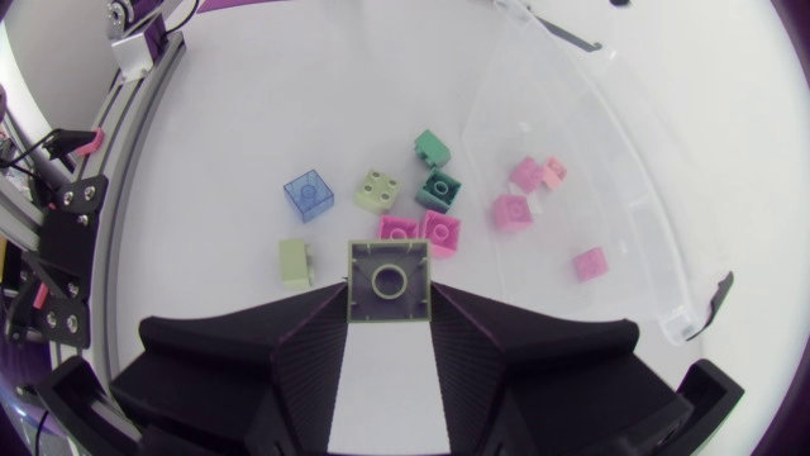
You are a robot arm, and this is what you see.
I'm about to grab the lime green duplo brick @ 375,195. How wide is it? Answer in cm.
3.1 cm

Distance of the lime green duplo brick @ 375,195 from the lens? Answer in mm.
243 mm

